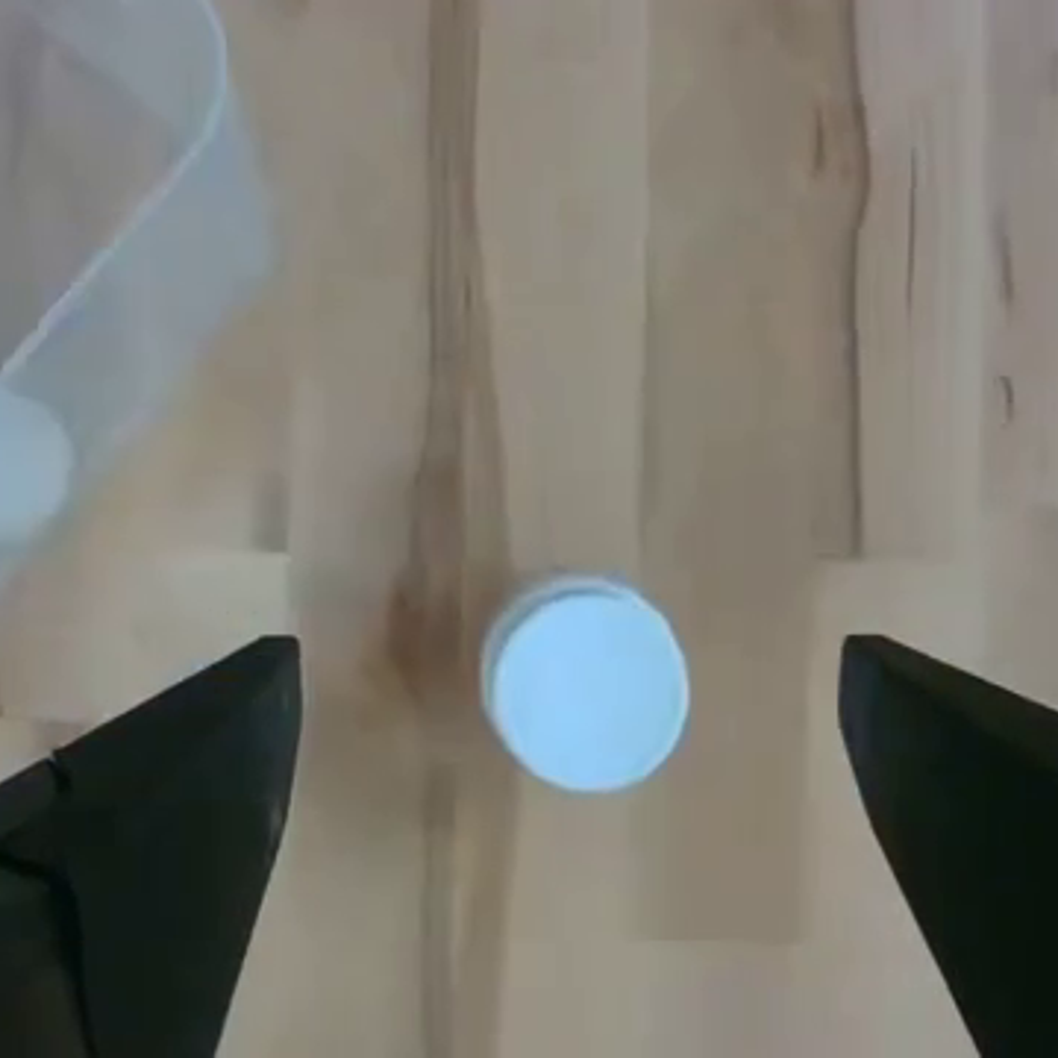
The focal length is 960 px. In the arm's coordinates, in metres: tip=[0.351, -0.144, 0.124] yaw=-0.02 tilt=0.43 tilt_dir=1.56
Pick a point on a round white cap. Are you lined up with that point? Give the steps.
Round white cap: pixel (583, 680)
Going straight down, the gripper lands at: (564, 659)
Gap right in the image ≈ 0.003 m
Gap up in the image ≈ -0.004 m
Image right, in the arm's axes = (cos(yaw), sin(yaw)) = (cos(-0.02), sin(-0.02)) = (1.000, -0.020)
Image up, in the arm's axes = (-sin(yaw), cos(yaw)) = (0.020, 1.000)
Move = gap right × image right + gap up × image up = 0.003 × (1.000, -0.020) + (-0.004) × (0.020, 1.000) = (0.003, -0.004) m
Goal = tip + move = (0.351, -0.144) + (0.003, -0.004) = (0.354, -0.148) m
Length of the move = √(0.003² + (-0.004)²) = 0.005 m
Lined up (within 0.02 m)? 0.005 < 0.02, so yes
